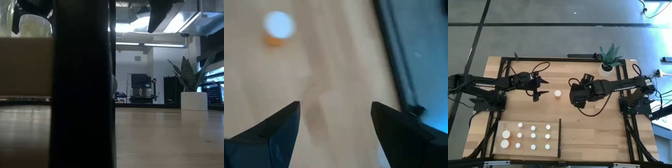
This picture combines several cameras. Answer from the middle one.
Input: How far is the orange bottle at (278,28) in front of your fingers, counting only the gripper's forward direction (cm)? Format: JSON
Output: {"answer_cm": 17.4}
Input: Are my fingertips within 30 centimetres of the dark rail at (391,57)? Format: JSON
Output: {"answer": false}
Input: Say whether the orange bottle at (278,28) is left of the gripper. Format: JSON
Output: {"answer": true}
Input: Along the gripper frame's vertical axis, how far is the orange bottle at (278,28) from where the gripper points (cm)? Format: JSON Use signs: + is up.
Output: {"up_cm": 5.3}
